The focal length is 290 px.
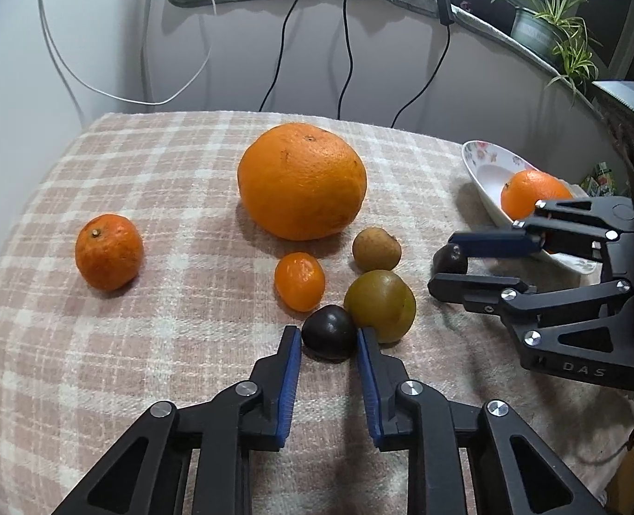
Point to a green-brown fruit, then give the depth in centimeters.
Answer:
[380,305], 11.8 centimeters

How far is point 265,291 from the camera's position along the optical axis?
0.141 m

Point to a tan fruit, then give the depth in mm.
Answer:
[376, 249], 145 mm

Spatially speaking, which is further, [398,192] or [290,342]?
[398,192]

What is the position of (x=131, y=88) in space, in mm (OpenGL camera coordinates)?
(-287, 259, -310)

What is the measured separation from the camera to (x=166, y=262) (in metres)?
0.139

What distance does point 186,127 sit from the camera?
0.226m

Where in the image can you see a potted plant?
[553,32]

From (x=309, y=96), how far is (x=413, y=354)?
43.9cm

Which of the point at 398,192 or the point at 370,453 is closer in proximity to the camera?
the point at 370,453

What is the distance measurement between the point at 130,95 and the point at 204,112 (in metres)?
0.208

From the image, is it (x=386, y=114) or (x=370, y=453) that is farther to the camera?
(x=386, y=114)

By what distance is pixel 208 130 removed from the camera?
8.94 inches

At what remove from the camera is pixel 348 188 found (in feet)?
0.452

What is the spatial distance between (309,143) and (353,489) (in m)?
0.159

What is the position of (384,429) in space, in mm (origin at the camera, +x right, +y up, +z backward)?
(18, -47, -66)

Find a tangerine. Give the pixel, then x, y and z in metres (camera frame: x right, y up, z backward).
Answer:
[108,251], at (-0.099, 0.003, -0.108)

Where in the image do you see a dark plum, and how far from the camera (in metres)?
(328, 332), 0.115 metres

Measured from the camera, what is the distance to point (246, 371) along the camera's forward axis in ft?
0.367

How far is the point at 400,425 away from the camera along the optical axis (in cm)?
6.7

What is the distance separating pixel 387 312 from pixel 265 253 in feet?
0.244

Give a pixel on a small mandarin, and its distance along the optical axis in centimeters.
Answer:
[299,281], 12.9 centimeters

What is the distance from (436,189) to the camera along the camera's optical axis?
0.230 meters
